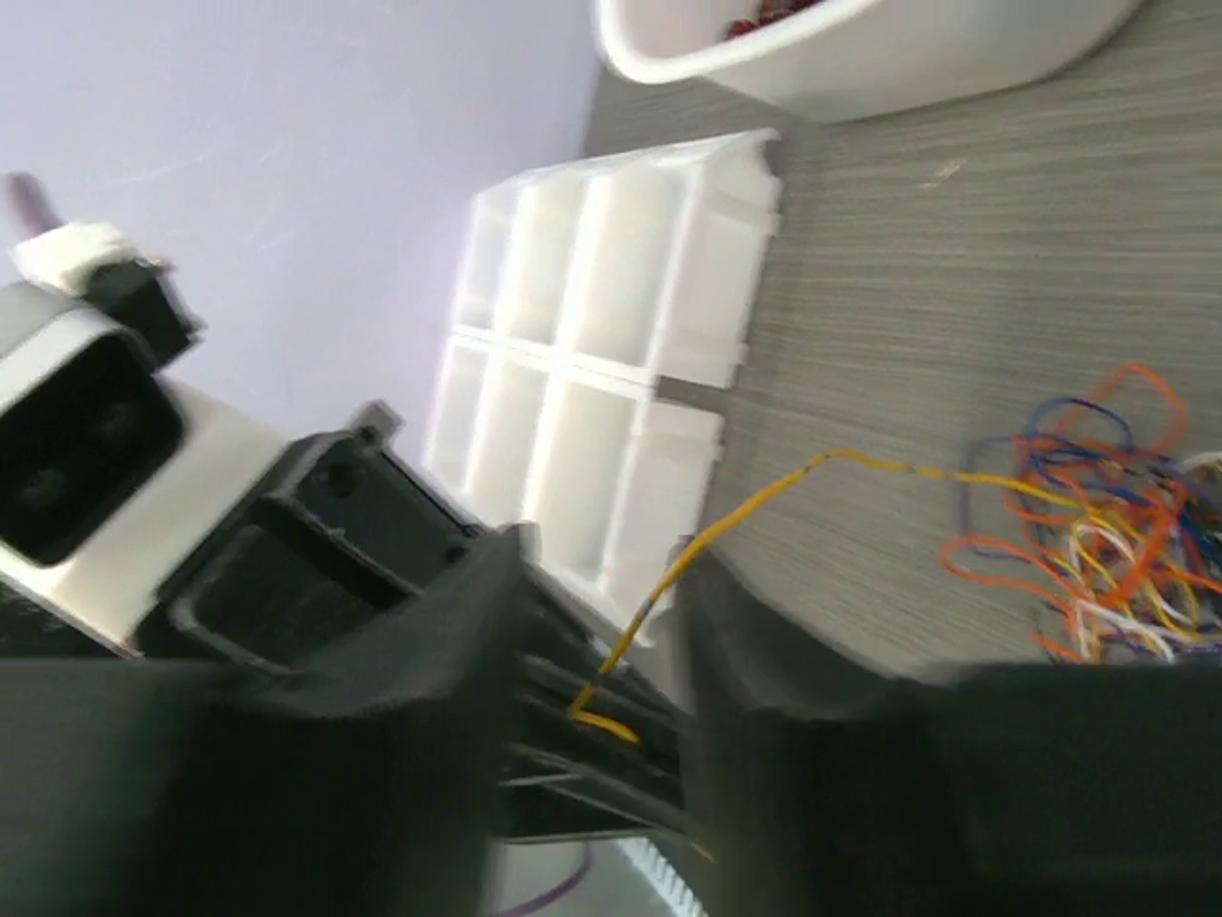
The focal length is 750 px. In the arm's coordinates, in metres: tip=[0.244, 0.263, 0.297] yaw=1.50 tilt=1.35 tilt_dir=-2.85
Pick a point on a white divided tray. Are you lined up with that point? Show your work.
White divided tray: pixel (608, 277)
Spot straight below the gripper: (1196, 609)
Offset right in the picture ≈ -0.301 m
Offset up in the picture ≈ 0.260 m
Picture right, in the arm's axes = (cos(yaw), sin(yaw)) = (cos(1.50), sin(1.50)) = (0.071, 0.997)
Picture up, in the arm's axes = (-sin(yaw), cos(yaw)) = (-0.997, 0.071)
Move = offset right × picture right + offset up × picture up = -0.301 × (0.071, 0.997) + 0.260 × (-0.997, 0.071) = (-0.281, -0.282) m
New position = tip + move = (0.244, 0.263) + (-0.281, -0.282) = (-0.037, -0.019) m
Length of the move = √((-0.281)² + (-0.282)²) = 0.398 m
Lined up (within 0.02 m)? 0.398 ≥ 0.02, so no
